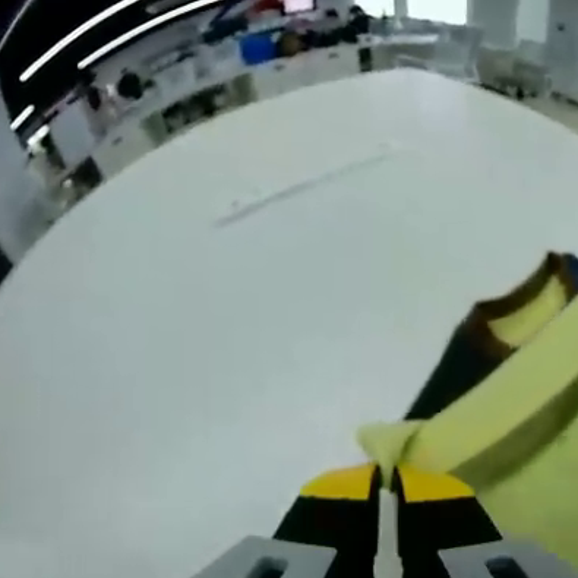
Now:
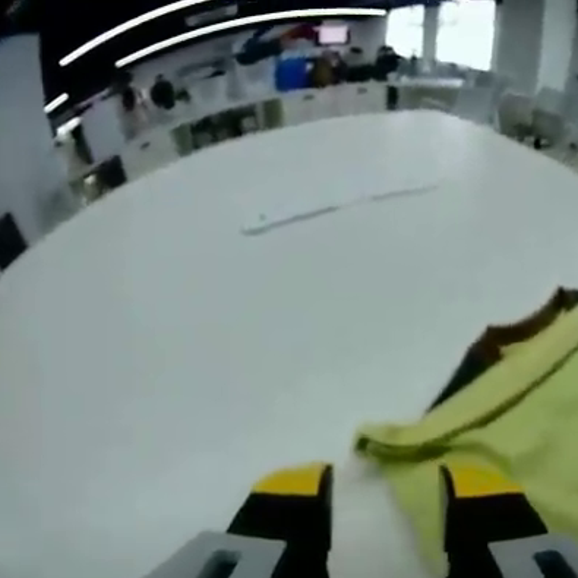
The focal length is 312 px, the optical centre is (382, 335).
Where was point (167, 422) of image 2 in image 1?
[171, 430]
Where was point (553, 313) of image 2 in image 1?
[544, 281]
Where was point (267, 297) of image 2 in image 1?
[251, 290]
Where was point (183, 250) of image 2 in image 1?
[164, 249]
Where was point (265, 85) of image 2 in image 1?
[233, 62]
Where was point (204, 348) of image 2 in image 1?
[195, 351]
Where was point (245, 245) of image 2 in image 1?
[224, 235]
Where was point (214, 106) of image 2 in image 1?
[183, 89]
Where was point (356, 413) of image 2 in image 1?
[350, 403]
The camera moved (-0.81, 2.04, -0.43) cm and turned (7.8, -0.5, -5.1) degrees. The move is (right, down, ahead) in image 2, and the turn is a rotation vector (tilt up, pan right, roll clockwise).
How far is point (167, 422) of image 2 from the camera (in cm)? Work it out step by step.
Match in image 1: (171, 430)
Lens distortion: too large to triangulate
Estimated depth: about 19.8 cm
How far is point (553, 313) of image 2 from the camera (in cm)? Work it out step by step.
Match in image 1: (544, 281)
Lens distortion: too large to triangulate
Estimated depth: about 27.1 cm
